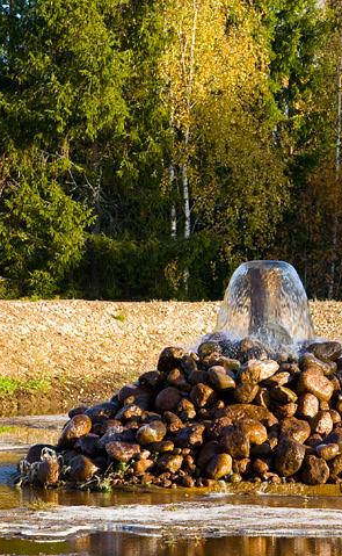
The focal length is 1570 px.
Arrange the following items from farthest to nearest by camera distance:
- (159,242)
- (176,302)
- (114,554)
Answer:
(159,242)
(176,302)
(114,554)

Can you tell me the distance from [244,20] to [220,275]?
709 cm

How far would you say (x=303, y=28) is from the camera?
4981 centimetres

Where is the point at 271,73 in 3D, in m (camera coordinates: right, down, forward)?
(3.12, -6.29, 48.80)

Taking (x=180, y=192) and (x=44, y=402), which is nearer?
(x=44, y=402)

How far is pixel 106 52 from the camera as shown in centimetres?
3954

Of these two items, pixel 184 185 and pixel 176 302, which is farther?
pixel 184 185

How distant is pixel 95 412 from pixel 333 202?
2963cm

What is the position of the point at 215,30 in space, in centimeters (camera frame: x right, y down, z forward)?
(116, -648, 4155)

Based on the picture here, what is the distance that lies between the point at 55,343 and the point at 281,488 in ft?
47.2

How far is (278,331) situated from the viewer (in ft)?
67.9

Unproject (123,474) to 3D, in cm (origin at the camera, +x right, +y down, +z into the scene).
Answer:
(-48, 198, 1580)

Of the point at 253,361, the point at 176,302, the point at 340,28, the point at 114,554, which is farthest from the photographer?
the point at 340,28

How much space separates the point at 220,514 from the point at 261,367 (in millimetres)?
2858

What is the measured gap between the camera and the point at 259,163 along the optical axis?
141ft

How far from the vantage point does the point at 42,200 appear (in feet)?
132

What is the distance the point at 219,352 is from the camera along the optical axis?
57.3 feet

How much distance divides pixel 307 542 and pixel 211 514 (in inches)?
64.3

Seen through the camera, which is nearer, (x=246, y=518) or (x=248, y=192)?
(x=246, y=518)

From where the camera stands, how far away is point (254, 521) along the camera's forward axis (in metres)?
13.2

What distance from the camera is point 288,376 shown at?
637 inches

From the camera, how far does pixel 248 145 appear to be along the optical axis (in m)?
42.2

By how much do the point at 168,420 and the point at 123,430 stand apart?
496 mm
